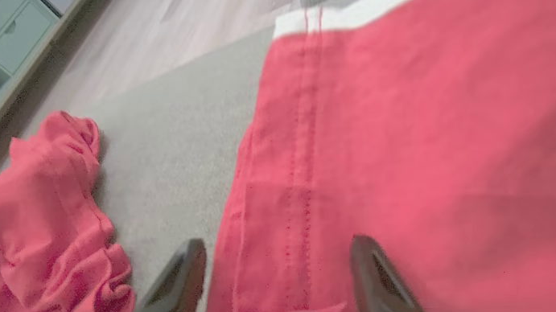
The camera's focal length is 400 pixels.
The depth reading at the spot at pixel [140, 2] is 218.0 cm.
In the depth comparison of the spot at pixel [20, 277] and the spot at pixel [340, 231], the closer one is the spot at pixel [340, 231].
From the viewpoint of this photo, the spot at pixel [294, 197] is 11.8 cm away.
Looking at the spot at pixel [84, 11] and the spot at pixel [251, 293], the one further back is the spot at pixel [84, 11].
